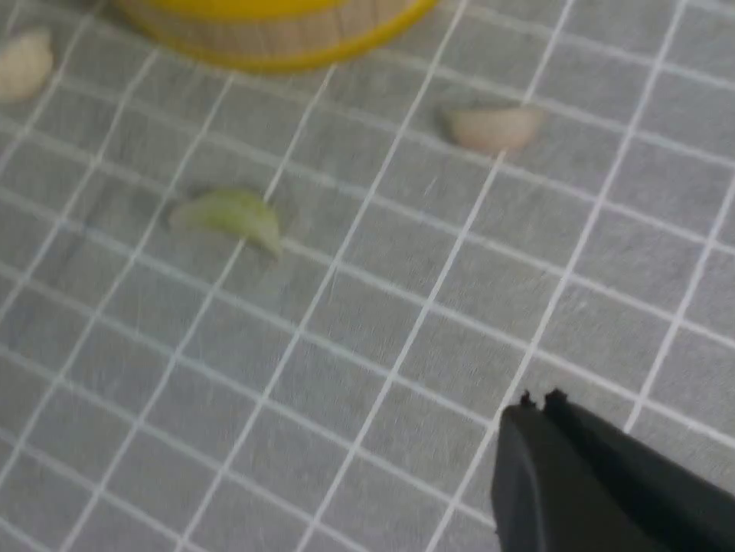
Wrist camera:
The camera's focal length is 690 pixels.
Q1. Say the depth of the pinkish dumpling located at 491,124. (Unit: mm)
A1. 333 mm.

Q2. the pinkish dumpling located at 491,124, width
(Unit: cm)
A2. 2.3 cm.

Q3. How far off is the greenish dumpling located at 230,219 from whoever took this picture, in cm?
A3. 33.8 cm.

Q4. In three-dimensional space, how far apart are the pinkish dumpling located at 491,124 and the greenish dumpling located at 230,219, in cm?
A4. 13.3 cm.

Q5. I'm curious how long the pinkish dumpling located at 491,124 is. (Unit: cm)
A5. 4.2 cm.

